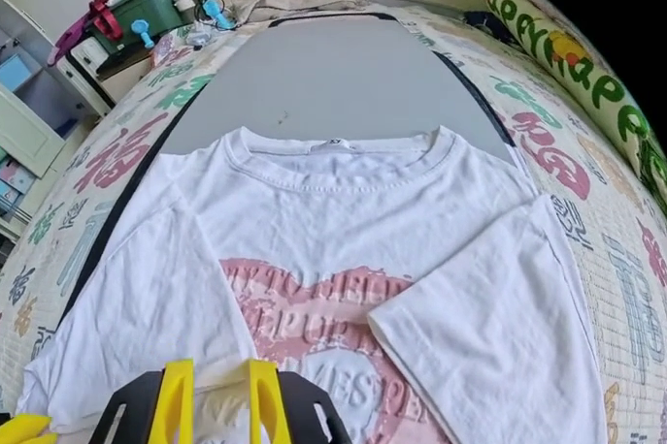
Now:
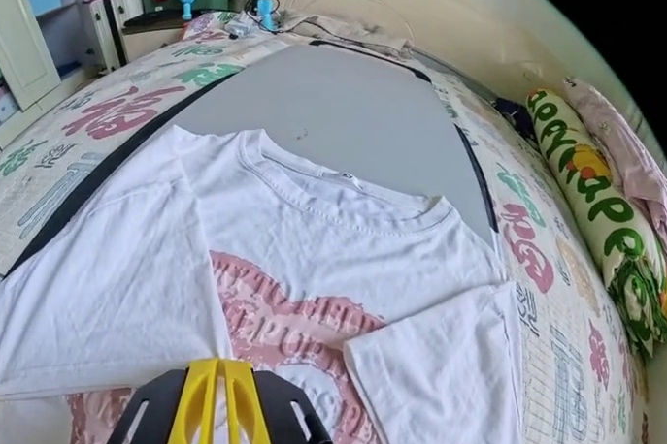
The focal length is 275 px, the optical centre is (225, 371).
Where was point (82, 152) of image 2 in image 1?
[94, 205]
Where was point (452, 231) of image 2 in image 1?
[464, 159]
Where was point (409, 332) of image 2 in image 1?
[442, 284]
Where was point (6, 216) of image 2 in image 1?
[46, 279]
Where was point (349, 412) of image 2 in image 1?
[390, 389]
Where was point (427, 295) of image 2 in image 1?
[454, 237]
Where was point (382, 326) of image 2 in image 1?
[408, 286]
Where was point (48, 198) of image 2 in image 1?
[76, 253]
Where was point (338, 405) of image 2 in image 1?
[377, 385]
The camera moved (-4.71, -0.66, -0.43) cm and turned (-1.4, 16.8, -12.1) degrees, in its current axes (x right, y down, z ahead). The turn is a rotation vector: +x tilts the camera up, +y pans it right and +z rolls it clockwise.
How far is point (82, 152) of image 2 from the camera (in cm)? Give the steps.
In image 1: (94, 205)
Lens distortion: too large to triangulate
Depth by eye ≈ 41.7 cm
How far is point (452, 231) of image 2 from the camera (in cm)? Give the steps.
In image 1: (464, 159)
Lens distortion: too large to triangulate
Depth by eye ≈ 27.1 cm
